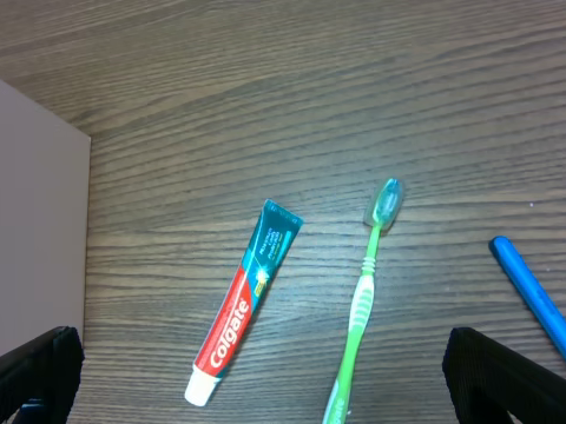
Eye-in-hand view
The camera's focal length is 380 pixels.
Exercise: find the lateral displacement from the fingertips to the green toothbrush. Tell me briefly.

Around 8.2 cm to the right.

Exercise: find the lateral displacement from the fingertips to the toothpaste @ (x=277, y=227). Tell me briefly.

Around 1.3 cm to the right.

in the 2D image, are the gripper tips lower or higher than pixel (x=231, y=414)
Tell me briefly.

In the 2D image, the gripper tips appear higher than pixel (x=231, y=414).

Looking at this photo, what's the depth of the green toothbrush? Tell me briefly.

Approximately 25.3 cm.

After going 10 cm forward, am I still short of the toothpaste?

Yep.

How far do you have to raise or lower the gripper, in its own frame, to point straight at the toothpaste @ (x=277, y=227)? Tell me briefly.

It's 5.3 cm down in the gripper's frame.

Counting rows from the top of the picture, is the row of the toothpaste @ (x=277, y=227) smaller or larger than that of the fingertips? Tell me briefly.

The row number is smaller for the toothpaste @ (x=277, y=227).

